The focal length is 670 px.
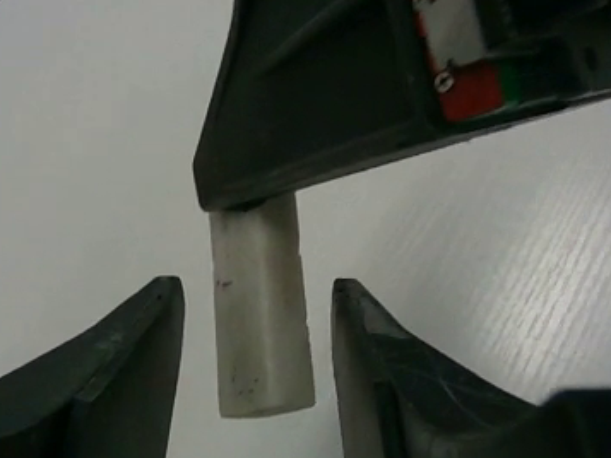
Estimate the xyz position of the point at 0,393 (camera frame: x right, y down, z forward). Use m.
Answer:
(-0.038, 0.021, 0.082)

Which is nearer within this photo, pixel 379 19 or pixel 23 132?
pixel 379 19

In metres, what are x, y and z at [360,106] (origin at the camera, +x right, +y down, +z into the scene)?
(0.009, -0.020, 0.107)

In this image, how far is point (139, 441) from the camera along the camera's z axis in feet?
0.341

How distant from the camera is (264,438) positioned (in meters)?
0.324

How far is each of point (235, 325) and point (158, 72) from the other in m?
0.339

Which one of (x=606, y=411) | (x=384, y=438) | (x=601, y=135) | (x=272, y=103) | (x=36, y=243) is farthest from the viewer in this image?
(x=36, y=243)

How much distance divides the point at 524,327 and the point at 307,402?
0.708 ft

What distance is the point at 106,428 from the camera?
8.4 centimetres

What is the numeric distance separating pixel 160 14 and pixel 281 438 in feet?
1.003

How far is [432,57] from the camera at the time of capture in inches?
3.14

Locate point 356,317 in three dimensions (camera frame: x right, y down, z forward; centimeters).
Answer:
(0.9, 1.5, 11.6)

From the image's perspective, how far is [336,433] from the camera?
318mm

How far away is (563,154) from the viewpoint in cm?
35.7

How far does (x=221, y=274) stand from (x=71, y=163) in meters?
0.314

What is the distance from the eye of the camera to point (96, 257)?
1.276 ft

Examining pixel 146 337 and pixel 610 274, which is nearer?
pixel 146 337

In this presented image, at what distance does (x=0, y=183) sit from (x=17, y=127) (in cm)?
4.4

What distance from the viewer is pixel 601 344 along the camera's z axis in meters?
0.311

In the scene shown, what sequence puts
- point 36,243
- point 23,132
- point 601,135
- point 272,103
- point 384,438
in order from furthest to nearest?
point 23,132
point 36,243
point 601,135
point 272,103
point 384,438

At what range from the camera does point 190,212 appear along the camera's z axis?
0.389 meters

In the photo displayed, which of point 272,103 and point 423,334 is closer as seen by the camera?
point 272,103

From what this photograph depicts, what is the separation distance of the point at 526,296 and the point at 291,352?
0.223 m
